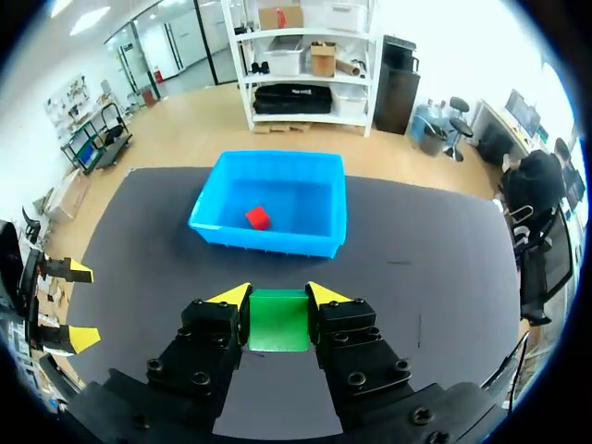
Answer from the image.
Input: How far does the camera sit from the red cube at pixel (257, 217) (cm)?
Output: 31.3 cm.
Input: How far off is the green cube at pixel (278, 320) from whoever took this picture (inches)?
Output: 3.5 in.
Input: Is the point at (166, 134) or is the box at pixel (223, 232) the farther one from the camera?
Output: The point at (166, 134).
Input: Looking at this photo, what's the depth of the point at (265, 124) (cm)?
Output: 173.0 cm.
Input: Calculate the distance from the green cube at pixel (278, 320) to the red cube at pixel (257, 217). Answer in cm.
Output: 23.4 cm.
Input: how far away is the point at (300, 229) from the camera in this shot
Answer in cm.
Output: 32.8 cm.
